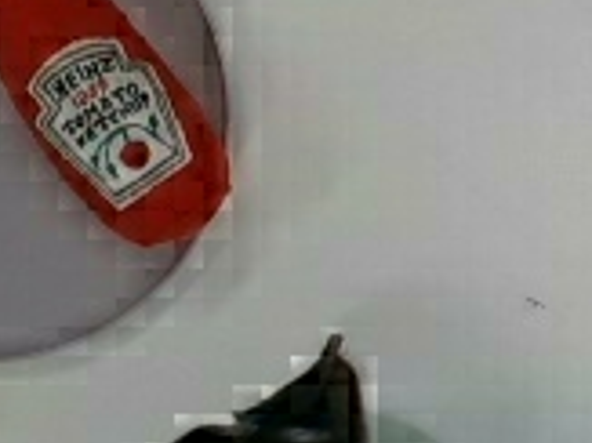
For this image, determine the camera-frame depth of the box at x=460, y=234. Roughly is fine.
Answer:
Not in this picture.
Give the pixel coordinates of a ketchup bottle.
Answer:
x=59, y=63
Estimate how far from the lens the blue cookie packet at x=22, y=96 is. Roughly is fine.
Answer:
Not visible.
